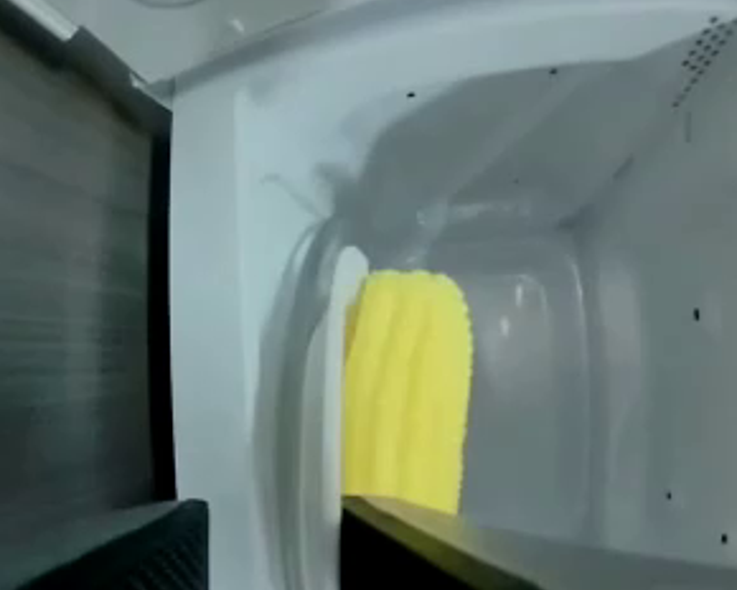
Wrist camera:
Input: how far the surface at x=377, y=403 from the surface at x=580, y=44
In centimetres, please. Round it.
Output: Estimated: 14 centimetres.
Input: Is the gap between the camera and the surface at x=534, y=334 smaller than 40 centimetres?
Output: Yes.
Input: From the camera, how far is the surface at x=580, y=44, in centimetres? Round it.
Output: 11 centimetres.
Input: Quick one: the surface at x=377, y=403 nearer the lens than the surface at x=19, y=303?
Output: No.
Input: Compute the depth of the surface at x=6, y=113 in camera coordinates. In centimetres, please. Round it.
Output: The camera is 7 centimetres from the surface at x=6, y=113.
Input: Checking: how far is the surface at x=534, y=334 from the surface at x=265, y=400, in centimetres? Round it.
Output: Straight line: 28 centimetres.
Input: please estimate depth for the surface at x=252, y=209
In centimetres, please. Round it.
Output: Somewhere near 12 centimetres.
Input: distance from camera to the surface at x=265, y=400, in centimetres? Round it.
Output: It's 10 centimetres away.
